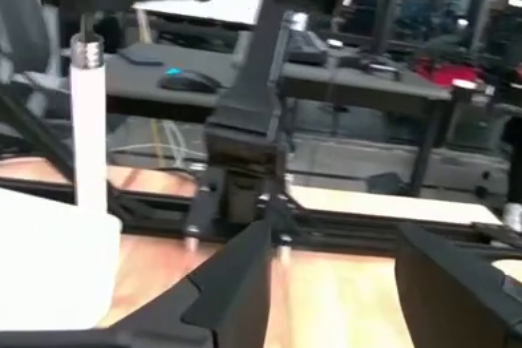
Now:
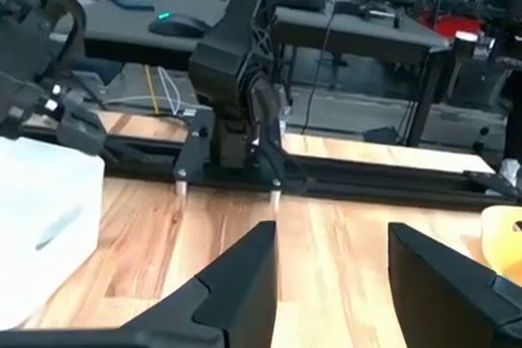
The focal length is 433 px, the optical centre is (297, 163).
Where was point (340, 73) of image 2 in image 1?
[341, 119]
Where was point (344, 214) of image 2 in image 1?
[353, 269]
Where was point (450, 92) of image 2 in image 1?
[450, 137]
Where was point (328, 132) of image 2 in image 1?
[331, 178]
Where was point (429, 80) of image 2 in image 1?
[430, 127]
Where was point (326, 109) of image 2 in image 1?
[329, 156]
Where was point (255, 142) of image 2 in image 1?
[263, 197]
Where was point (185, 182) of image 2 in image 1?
[194, 238]
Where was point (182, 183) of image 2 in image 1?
[192, 239]
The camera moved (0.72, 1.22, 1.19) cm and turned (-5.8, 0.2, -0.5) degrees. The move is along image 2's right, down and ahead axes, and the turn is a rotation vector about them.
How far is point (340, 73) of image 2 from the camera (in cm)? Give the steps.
Same point in image 1: (341, 119)
Lens distortion: small
Without the rotation = (341, 119) rotated by (5.8, -0.2, 0.5) degrees = (341, 75)
Parallax in y = 75 − 73 = 2 px, too small to triangulate
Estimated depth ≈ 375.3 cm
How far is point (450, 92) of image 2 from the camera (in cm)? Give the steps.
Same point in image 1: (450, 137)
Lens distortion: small
Without the rotation = (450, 137) rotated by (5.8, -0.2, 0.5) degrees = (450, 94)
Parallax in y = 94 − 92 = 2 px, too small to triangulate
Estimated depth ≈ 347.2 cm
